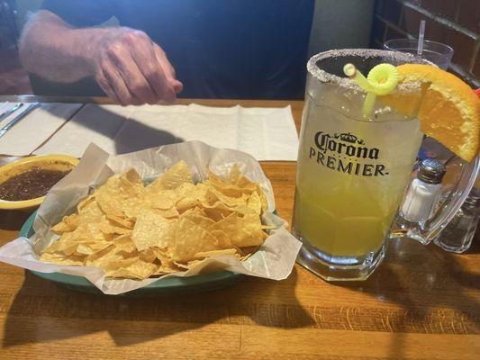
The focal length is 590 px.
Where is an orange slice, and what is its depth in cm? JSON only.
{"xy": [439, 106], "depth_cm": 47.3}
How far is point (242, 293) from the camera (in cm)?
54.3
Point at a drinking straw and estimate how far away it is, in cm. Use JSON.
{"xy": [421, 37], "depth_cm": 62.8}
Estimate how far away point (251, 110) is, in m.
0.96
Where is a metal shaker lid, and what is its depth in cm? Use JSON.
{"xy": [430, 171], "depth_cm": 57.6}
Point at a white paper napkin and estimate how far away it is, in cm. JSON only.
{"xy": [179, 128], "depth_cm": 89.2}
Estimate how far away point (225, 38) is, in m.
1.16
